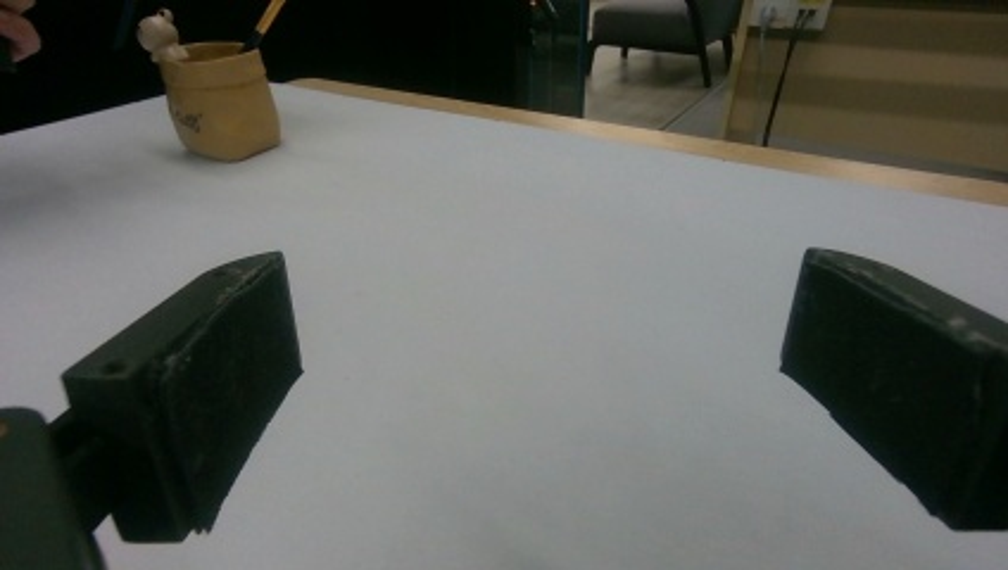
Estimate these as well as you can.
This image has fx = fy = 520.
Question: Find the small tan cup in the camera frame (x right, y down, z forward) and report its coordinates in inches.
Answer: (-8.4, -5.4, 15.4)

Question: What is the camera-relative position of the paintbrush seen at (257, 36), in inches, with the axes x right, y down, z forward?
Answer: (-7.5, -7.7, 15.8)

